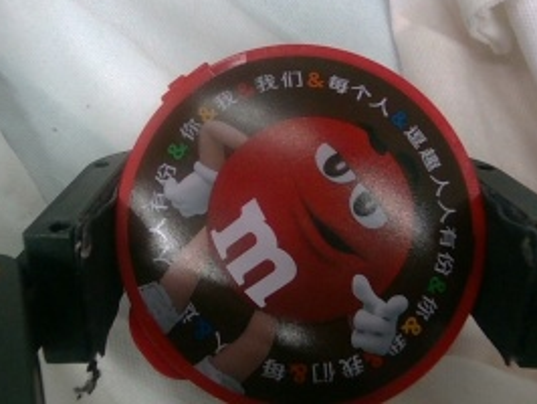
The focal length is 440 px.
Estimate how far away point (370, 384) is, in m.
0.077
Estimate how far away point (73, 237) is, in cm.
6.8
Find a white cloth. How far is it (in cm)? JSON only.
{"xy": [11, 31], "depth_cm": 15.3}
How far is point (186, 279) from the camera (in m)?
0.079
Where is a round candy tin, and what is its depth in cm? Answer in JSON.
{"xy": [299, 207], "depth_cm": 8.0}
